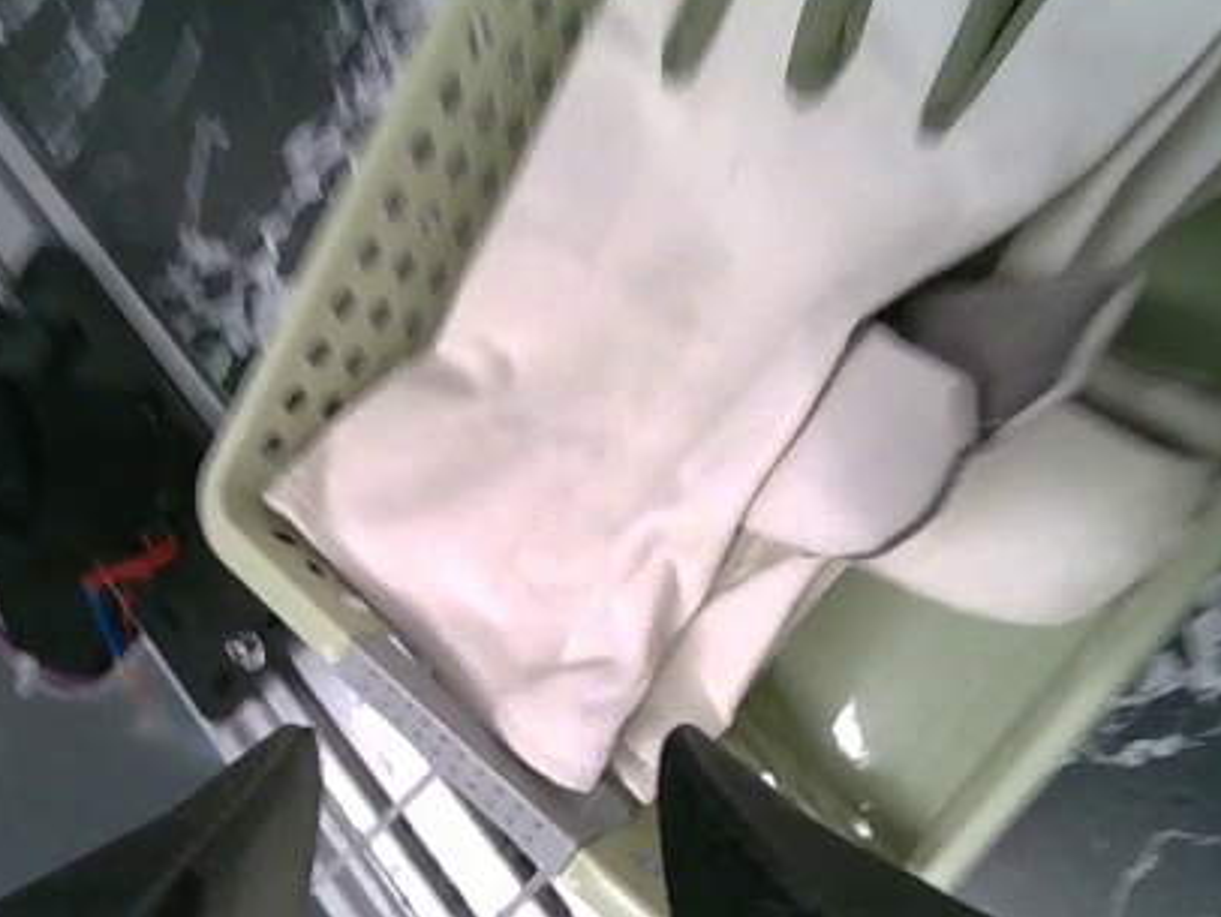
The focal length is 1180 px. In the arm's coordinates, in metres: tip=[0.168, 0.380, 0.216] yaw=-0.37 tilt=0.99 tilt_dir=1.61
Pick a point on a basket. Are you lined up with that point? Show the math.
Basket: at (912, 720)
Spot straight below the gripper: (868, 677)
Gap right in the picture ≈ 0.011 m
Gap up in the picture ≈ -0.011 m
Picture right, in the arm's axes = (cos(yaw), sin(yaw)) = (cos(-0.37), sin(-0.37)) = (0.932, -0.362)
Picture up, in the arm's axes = (-sin(yaw), cos(yaw)) = (0.362, 0.932)
Move = gap right × picture right + gap up × picture up = 0.011 × (0.932, -0.362) + (-0.011) × (0.362, 0.932) = (0.006, -0.014) m
Target = tip + move = (0.168, 0.380) + (0.006, -0.014) = (0.174, 0.366) m
Length of the move = √(0.006² + (-0.014)²) = 0.015 m
Lined up (within 0.02 m)? 0.015 < 0.02, so yes
